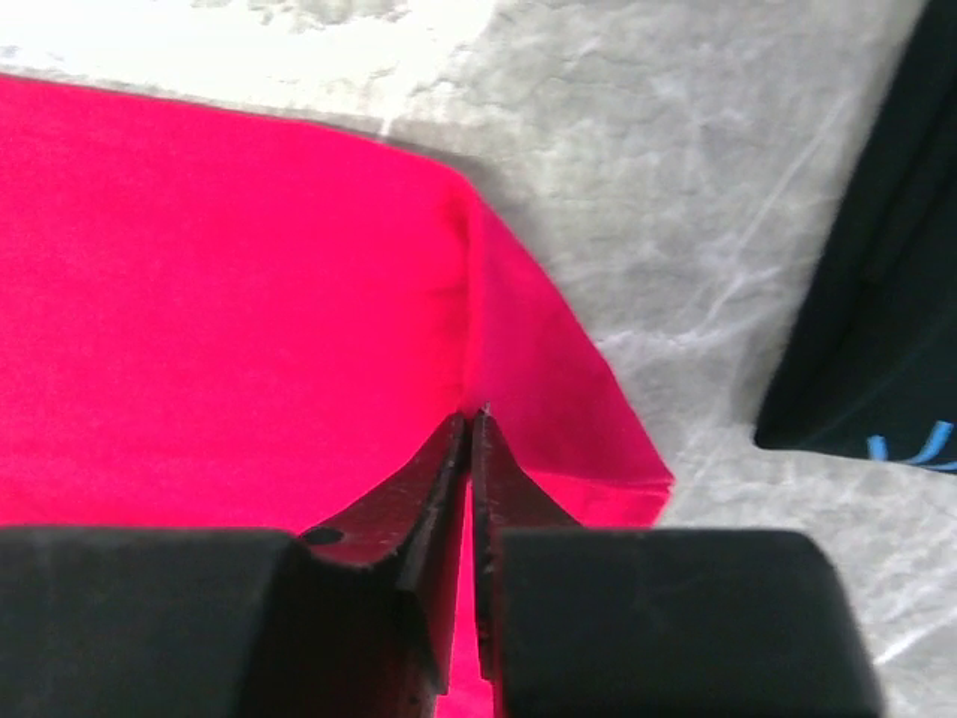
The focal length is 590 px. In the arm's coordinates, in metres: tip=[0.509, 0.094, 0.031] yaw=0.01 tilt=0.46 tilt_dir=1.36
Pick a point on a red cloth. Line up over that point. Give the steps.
Red cloth: at (250, 305)
Going straight down, the gripper lands at: (466, 409)
Offset right in the image ≈ -0.051 m
Offset up in the image ≈ 0.032 m
Image right, in the arm's axes = (cos(yaw), sin(yaw)) = (cos(0.01), sin(0.01)) = (1.000, 0.010)
Image up, in the arm's axes = (-sin(yaw), cos(yaw)) = (-0.010, 1.000)
Move = offset right * image right + offset up * image up = -0.051 * (1.000, 0.010) + 0.032 * (-0.010, 1.000) = (-0.051, 0.031) m
Target = tip + move = (0.509, 0.094) + (-0.051, 0.031) = (0.458, 0.125) m
Length of the move = sqrt((-0.051)^2 + 0.031^2) = 0.060 m
Already lined up (within 0.02 m)? 0.060 >= 0.02, so no
